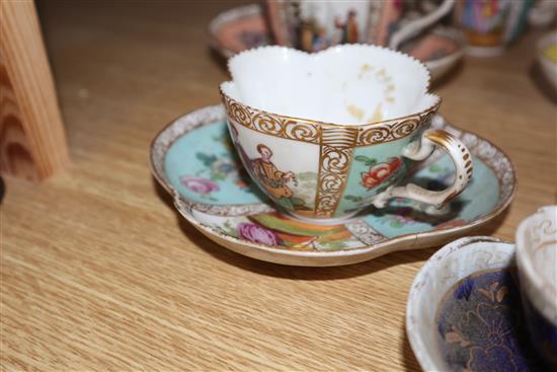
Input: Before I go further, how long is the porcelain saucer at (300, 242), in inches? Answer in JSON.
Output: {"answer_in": 5.0}
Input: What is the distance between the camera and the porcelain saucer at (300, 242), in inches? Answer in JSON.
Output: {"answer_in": 11.8}
